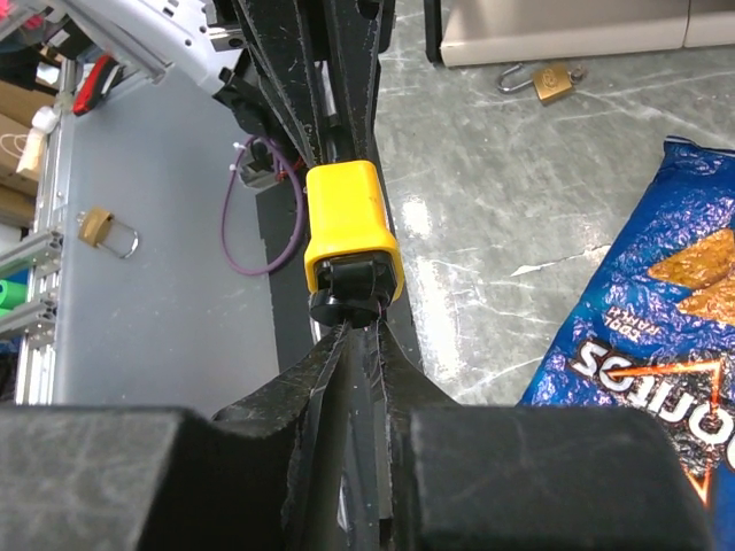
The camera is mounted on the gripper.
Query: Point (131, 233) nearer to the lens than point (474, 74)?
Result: no
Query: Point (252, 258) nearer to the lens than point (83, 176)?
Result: yes
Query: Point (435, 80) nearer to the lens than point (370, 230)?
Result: no
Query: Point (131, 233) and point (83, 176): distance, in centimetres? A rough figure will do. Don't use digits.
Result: twenty centimetres
